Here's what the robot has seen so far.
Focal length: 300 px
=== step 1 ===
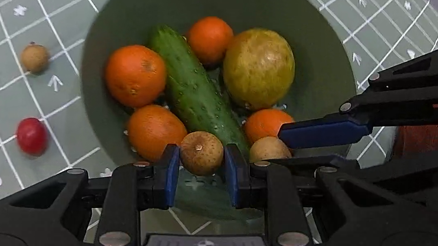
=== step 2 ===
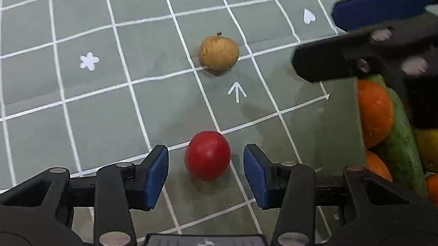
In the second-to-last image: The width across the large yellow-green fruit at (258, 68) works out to 5.8 cm.
